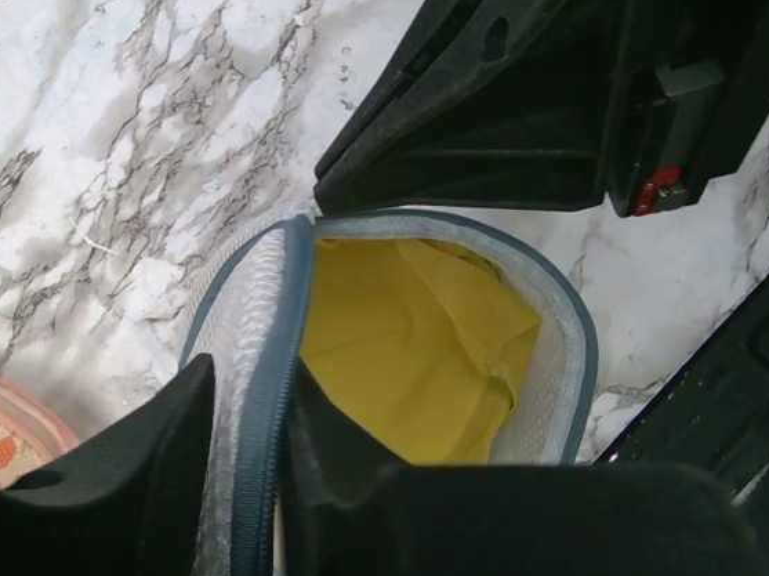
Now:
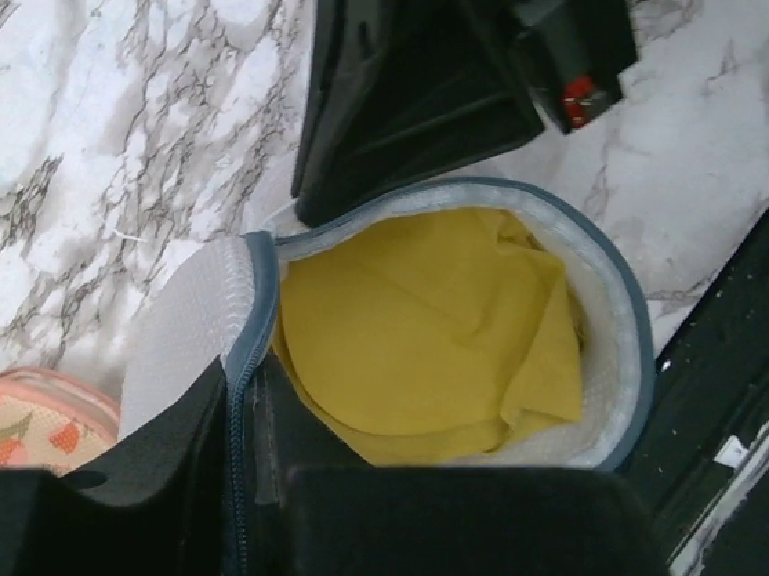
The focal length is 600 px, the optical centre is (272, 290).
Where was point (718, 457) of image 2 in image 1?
hidden
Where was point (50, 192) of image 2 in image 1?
[21, 185]
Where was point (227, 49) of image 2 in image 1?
[231, 72]
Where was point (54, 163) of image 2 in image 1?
[31, 156]
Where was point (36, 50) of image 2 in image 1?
[30, 34]
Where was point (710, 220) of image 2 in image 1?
[672, 324]
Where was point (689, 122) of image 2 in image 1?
[666, 227]
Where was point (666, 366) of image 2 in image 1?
[613, 459]
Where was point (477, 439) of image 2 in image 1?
hidden
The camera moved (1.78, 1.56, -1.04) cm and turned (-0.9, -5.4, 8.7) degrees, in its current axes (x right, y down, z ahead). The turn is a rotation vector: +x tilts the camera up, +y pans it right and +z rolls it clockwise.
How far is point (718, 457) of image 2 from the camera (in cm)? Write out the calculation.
Same point in image 1: hidden, so can't triangulate
Depth by eye ≈ 31.8 cm
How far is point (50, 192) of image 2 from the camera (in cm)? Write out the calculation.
Same point in image 1: (21, 185)
Lens distortion: small
With the camera's turn undone = (21, 185) rotated by (0.9, 5.4, -8.7) degrees = (71, 213)
Parallax in x = 71 - 50 = 21 px
Pixels from centre = 71 - 272 = -201 px
Depth = (focal length * move right - pixels from centre * move ahead) / parallax = (600 * 1.78 - (-201) * (-1.04)) / 21 = (1068 - 209.04) / 21 = 858.96 / 21 = 40.9 cm
